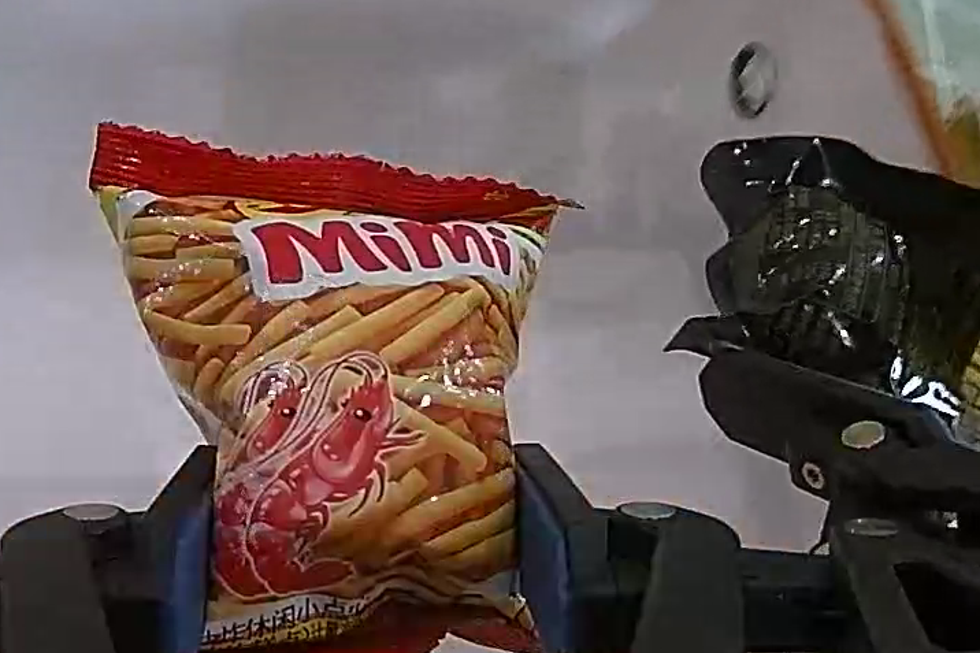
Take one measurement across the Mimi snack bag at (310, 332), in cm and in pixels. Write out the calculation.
Real size ≈ 6.9 cm
Edges: (274, 647), (331, 155)
Apparent size = √((331 - 274)² + (647 - 155)²) = 495 px
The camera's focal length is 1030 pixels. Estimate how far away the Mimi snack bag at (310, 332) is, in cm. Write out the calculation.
Distance from the camera = focal length × real size / apparent size = 1030 × 6.9 / 495 = 14.4 cm
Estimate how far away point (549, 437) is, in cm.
29.1
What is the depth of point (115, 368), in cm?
27.8
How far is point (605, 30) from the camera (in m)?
0.32
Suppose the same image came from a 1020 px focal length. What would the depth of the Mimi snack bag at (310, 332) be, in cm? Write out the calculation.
Distance from the camera = focal length × real size / apparent size = 1020 × 6.9 / 495 = 14.2 cm
